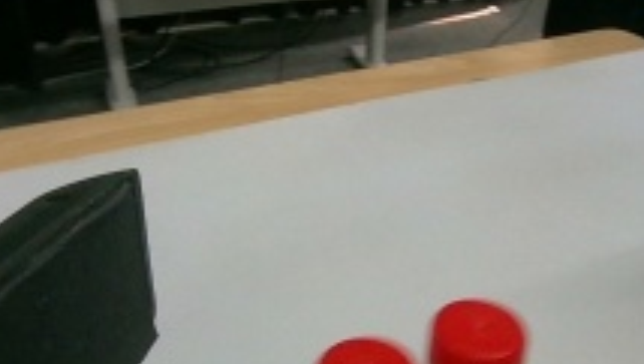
Point x=537, y=239 or point x=209, y=22: which one is nearer the camera? point x=537, y=239
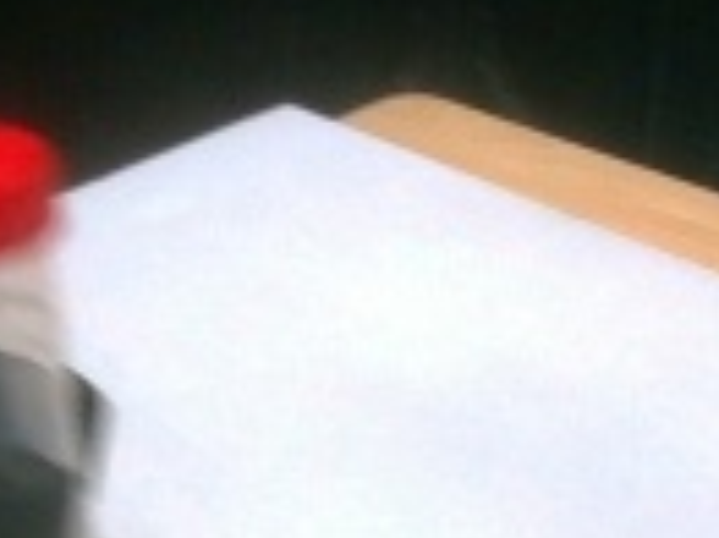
Point x=568, y=398 or point x=562, y=74: which one is nearer the camera? point x=568, y=398
